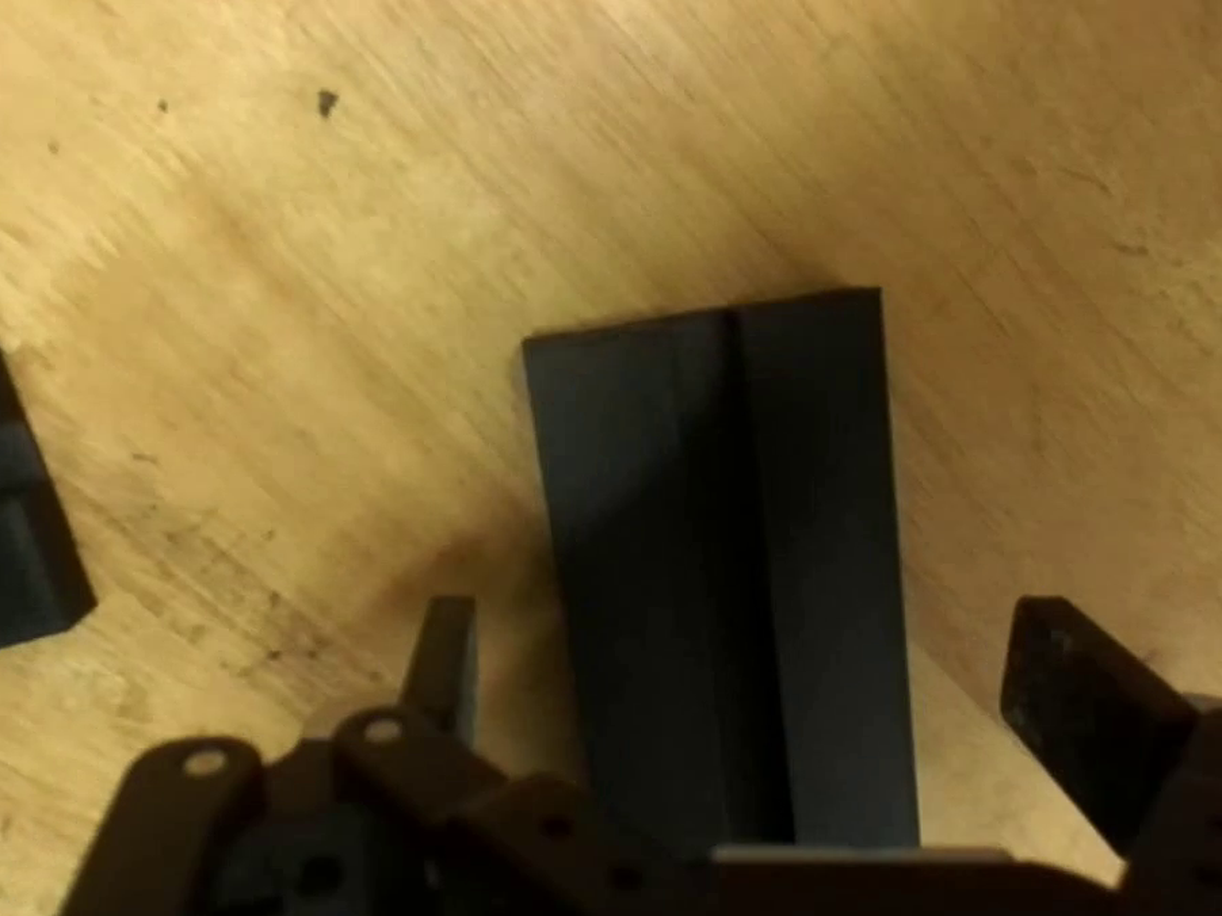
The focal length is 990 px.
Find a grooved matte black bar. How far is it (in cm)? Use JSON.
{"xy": [713, 418], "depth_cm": 17.7}
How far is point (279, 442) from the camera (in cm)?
18.6
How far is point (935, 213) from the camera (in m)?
0.186
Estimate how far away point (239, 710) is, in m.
0.198
